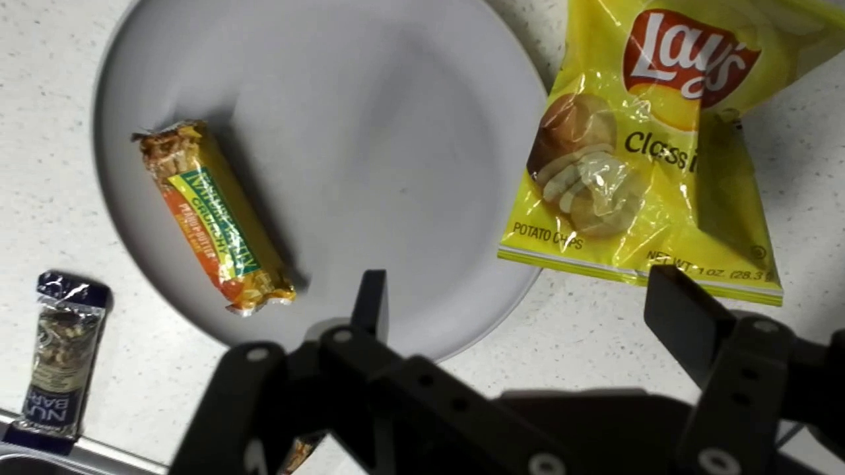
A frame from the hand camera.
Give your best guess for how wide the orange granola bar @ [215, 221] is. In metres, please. Somewhere near 0.042m.
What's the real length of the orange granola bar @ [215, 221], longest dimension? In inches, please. Around 4.6in long.
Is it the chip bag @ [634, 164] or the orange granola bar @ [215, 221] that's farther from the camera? The orange granola bar is further.
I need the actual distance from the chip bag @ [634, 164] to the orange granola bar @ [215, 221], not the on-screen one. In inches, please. My estimate is 8.7in.
